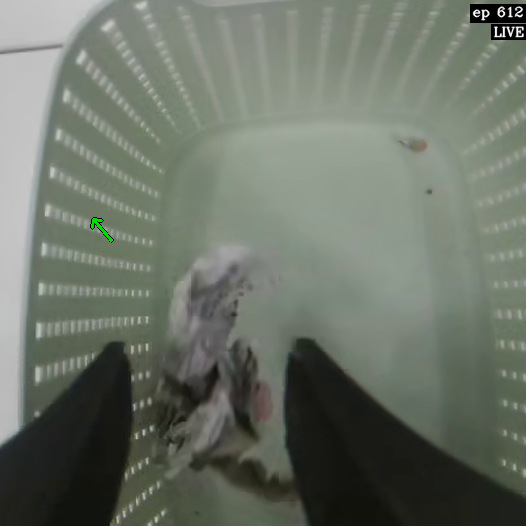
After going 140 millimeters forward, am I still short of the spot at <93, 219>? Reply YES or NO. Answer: NO
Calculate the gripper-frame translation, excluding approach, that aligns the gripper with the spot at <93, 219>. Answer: 36 millimeters to the left and 6 millimeters up, roughly.
